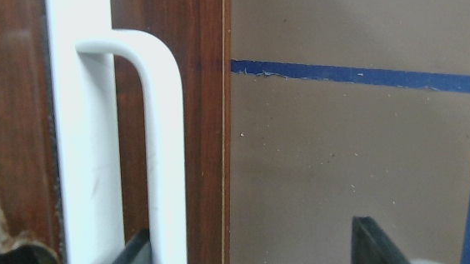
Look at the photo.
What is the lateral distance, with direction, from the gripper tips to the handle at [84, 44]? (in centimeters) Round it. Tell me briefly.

The off-center distance of the handle at [84, 44] from the gripper centerline is 6cm left.

